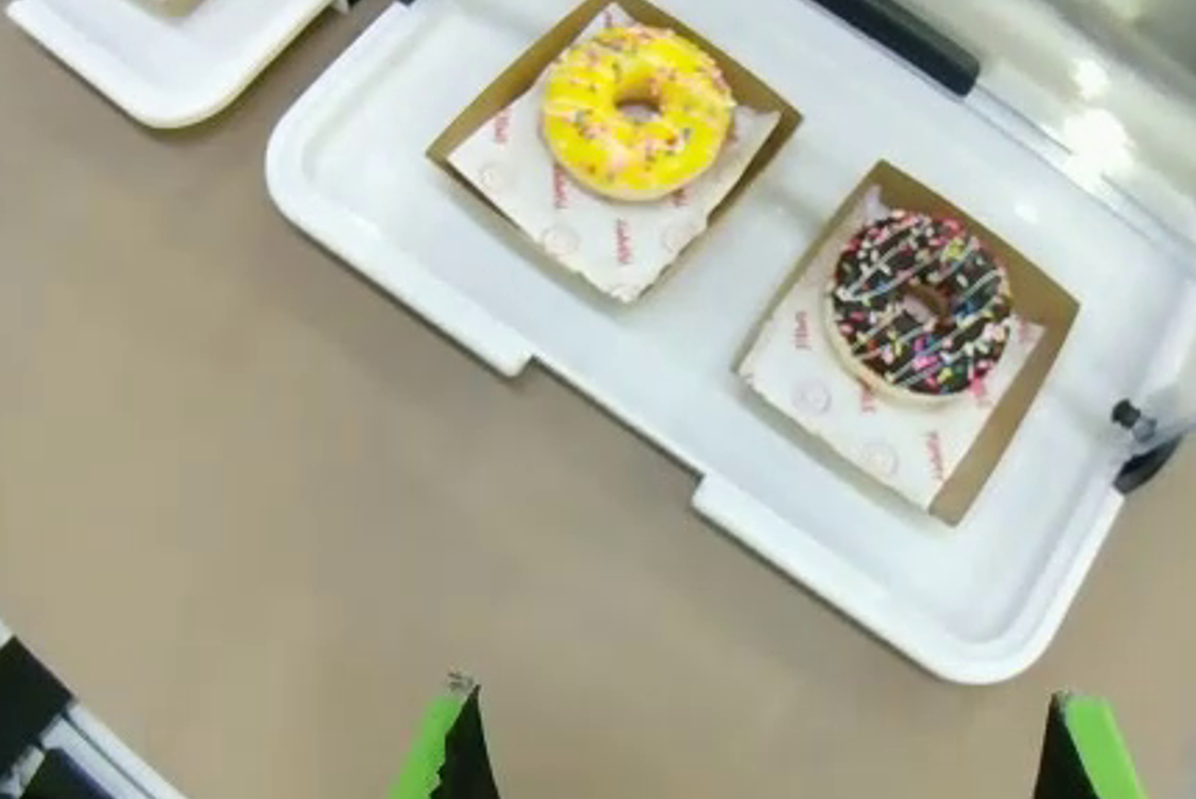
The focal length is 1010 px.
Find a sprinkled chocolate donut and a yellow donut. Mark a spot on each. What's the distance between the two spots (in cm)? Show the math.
Sprinkled chocolate donut: pixel (919, 290), depth ≈ 48.5 cm
Yellow donut: pixel (621, 154), depth ≈ 47.0 cm
Difference across the image ≈ 15.9 cm
Depth difference = 48.5 − 47.0 = 1.5 cm
Straight-line distance = √(difference across the image² + depth difference²) = √(15.9² + 1.5²) = 16.0 cm
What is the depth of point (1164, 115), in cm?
36.9
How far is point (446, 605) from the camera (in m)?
0.449
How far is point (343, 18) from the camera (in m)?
0.503
